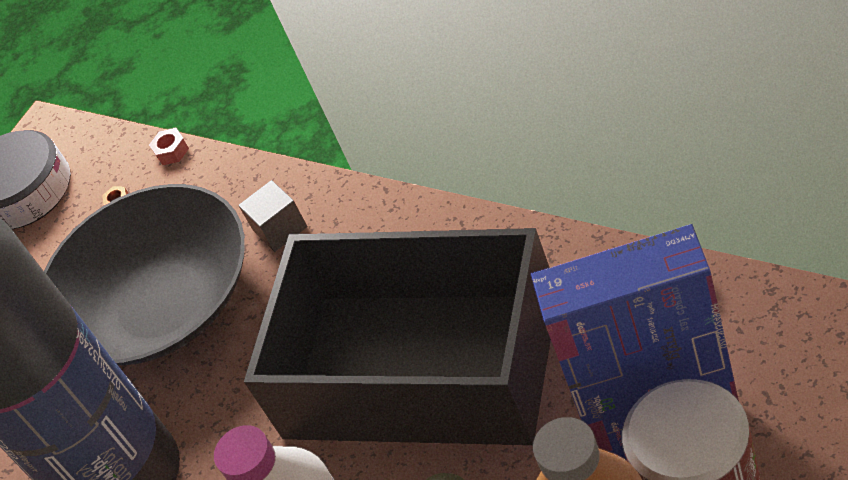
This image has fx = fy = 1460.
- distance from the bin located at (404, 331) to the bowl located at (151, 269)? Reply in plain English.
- About 22.4 centimeters.
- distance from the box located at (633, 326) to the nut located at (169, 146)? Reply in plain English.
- About 54.5 centimeters.
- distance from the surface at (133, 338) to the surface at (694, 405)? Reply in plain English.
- About 46.8 centimeters.
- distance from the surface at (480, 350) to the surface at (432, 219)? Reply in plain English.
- About 13.1 centimeters.
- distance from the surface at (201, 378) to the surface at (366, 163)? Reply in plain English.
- About 73.8 centimeters.
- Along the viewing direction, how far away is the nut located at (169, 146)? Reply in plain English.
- Around 120.2 centimeters.
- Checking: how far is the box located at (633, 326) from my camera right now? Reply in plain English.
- The box located at (633, 326) sits about 78.0 centimeters away.
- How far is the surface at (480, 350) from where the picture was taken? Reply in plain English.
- It's 98.1 centimeters away.
